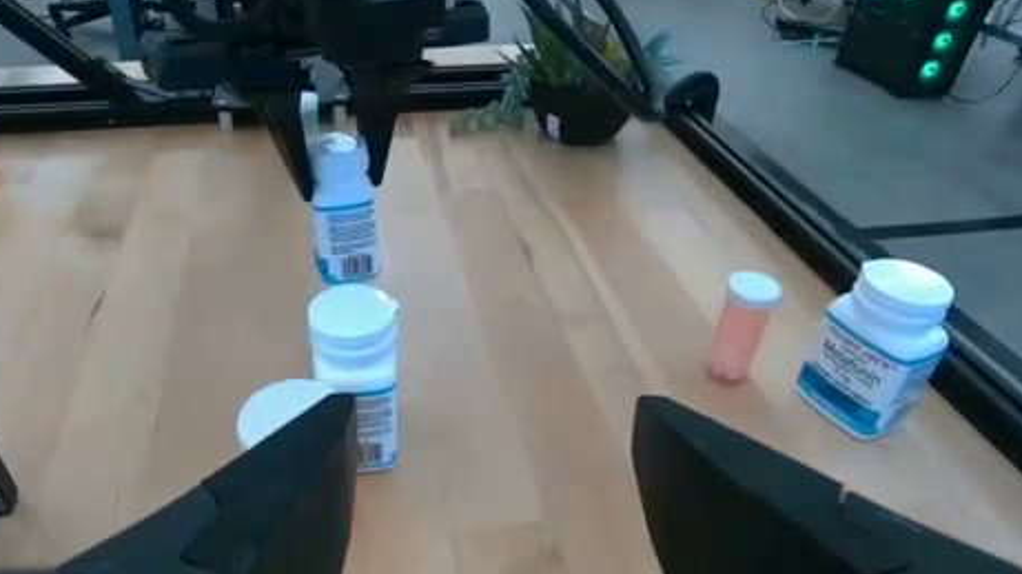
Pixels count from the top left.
For someone facing the camera, would it be right to tell them the white-capped medicine bottle at pixel (351, 309) is on their right compared to the white bottle at pixel (883, 340)?
(A) yes
(B) no
=> A
From the camera's view, to catch the small pink bottle at pixel (754, 293) before it topples sideways into the white-capped medicine bottle at pixel (351, 309), put the support on its left or right side?
(A) left
(B) right
=> A
